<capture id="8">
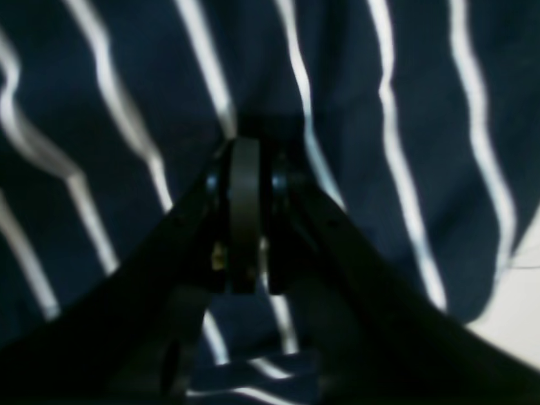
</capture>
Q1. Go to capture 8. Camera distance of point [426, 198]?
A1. roughly 5.0 in

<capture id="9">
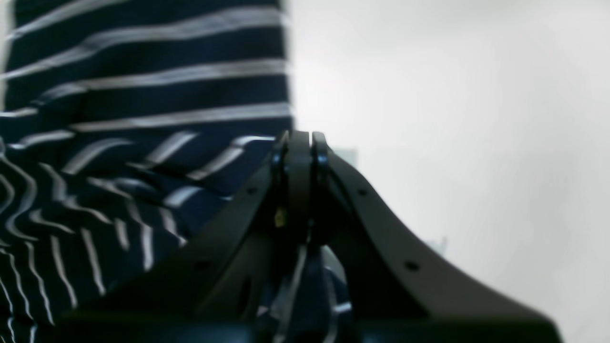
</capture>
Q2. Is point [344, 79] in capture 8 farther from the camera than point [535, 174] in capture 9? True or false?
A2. false

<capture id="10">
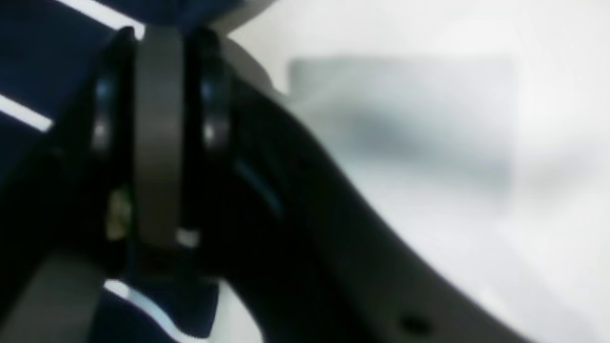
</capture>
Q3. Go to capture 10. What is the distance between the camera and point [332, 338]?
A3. roughly 2.6 in

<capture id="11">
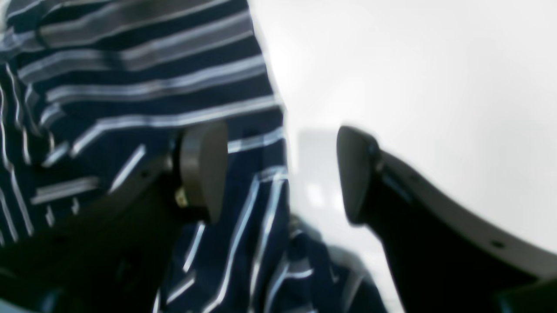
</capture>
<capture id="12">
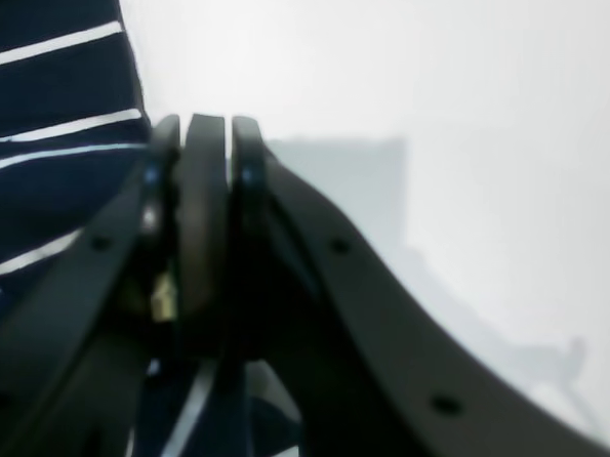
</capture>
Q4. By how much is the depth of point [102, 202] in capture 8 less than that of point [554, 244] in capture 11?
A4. 2.6 in

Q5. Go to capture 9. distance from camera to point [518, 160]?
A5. roughly 7.3 in

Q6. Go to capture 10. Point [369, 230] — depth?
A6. roughly 2.9 in

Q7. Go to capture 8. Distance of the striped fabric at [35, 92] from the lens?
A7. roughly 4.1 in

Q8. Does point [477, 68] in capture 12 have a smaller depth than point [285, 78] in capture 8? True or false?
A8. false

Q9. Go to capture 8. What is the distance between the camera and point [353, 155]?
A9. roughly 4.6 in

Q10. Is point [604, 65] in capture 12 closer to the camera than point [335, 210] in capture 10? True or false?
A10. false

